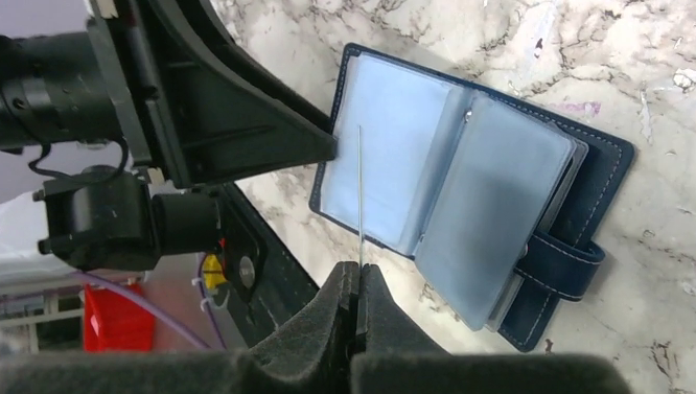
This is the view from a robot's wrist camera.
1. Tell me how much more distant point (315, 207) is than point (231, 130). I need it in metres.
Just about 0.041 m.
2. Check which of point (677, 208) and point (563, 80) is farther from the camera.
Looks like point (563, 80).
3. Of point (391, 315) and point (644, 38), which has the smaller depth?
Point (391, 315).
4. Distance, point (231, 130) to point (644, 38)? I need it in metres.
Roughly 0.191 m.
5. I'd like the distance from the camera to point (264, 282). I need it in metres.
It's 0.422 m away.
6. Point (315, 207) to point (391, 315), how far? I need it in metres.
Looks like 0.192 m.
